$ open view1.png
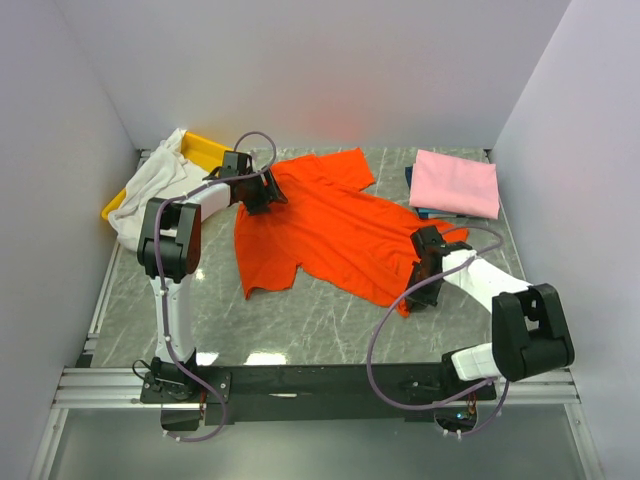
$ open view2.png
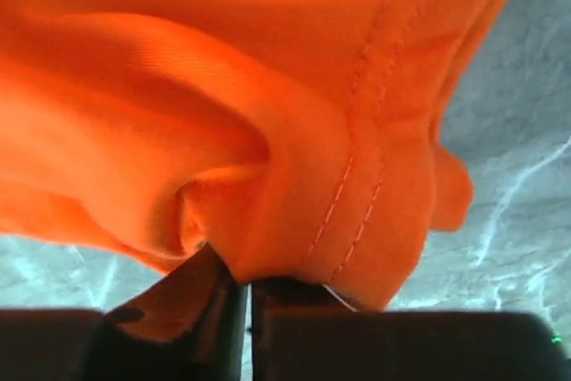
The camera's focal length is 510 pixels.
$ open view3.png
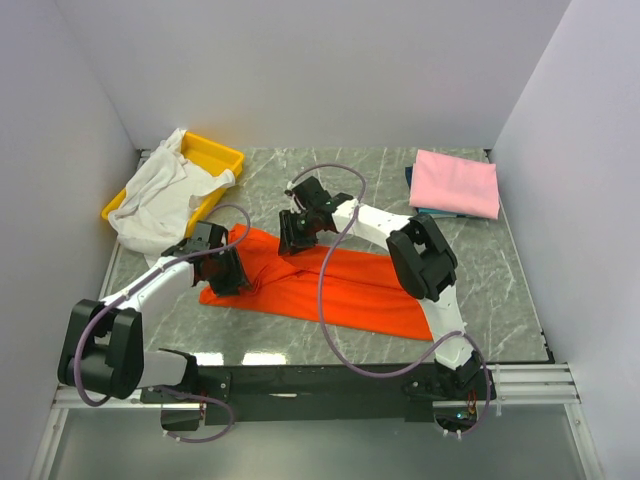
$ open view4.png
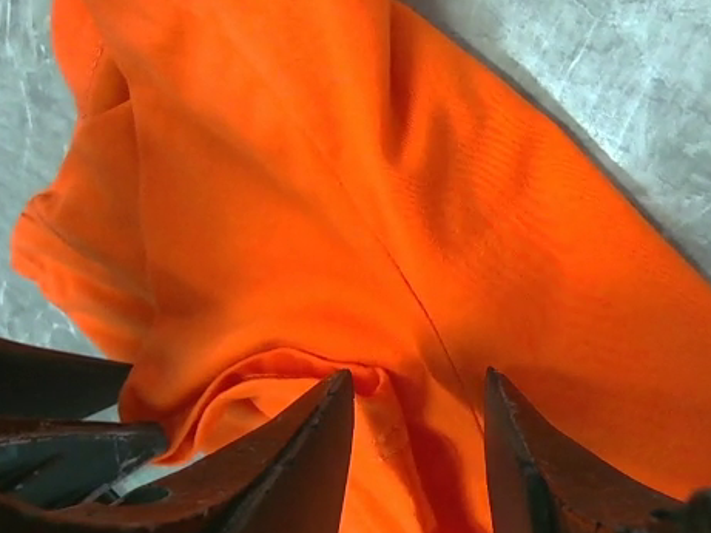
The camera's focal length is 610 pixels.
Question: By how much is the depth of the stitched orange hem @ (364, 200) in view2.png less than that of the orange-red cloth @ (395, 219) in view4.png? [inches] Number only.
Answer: 1.1

